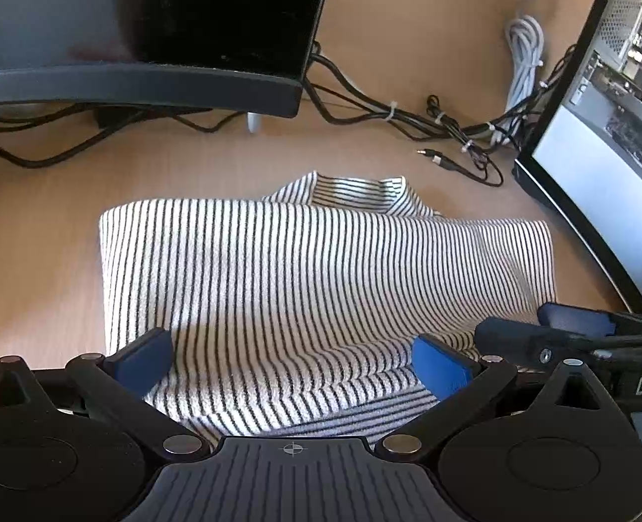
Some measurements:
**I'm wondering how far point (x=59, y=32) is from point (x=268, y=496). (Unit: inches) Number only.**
6.9

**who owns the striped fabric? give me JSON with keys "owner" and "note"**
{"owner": null, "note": "can't tell from the photo"}

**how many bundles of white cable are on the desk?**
just one

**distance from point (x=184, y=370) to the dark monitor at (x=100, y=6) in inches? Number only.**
6.0

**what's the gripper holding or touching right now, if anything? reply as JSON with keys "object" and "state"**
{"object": "striped cloth", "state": "fingers at its near edge, can't tell if gripped"}

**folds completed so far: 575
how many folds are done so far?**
575 folds have been completed so far.

